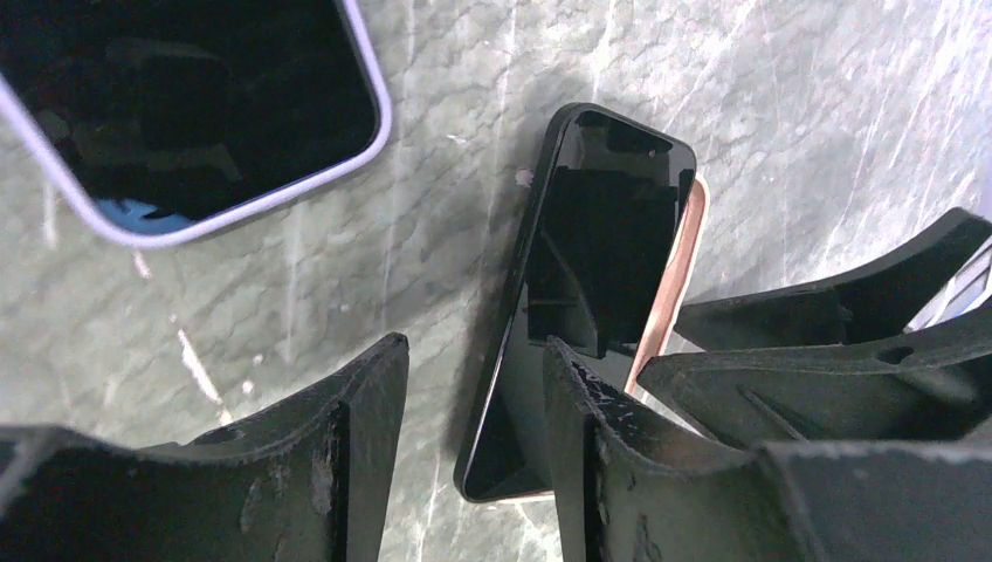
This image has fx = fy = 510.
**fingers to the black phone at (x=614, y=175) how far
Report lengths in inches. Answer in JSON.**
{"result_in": 3.1}

